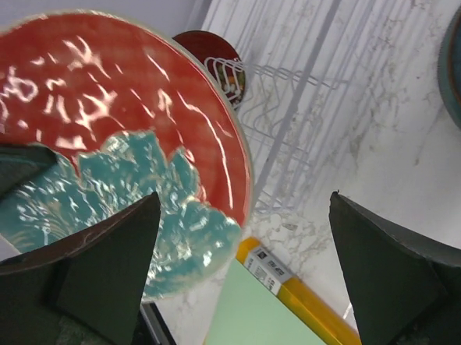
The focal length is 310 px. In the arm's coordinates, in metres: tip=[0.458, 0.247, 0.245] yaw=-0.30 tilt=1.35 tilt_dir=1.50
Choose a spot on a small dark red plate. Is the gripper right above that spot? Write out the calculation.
Small dark red plate: at (208, 54)
Spot straight below the gripper: (409, 241)
Gap right in the picture ≈ -0.223 m
Gap up in the picture ≈ 0.315 m
Picture right, in the arm's axes = (cos(yaw), sin(yaw)) = (cos(-0.30), sin(-0.30)) = (0.955, -0.296)
Picture up, in the arm's axes = (-sin(yaw), cos(yaw)) = (0.296, 0.955)
Move = gap right * picture right + gap up * picture up = -0.223 * (0.955, -0.296) + 0.315 * (0.296, 0.955) = (-0.120, 0.367) m
New position = tip + move = (0.458, 0.247) + (-0.120, 0.367) = (0.338, 0.614) m
Distance to move = sqrt((-0.120)^2 + 0.367^2) = 0.386 m
Lined up (within 0.02 m)? 0.386 >= 0.02, so no
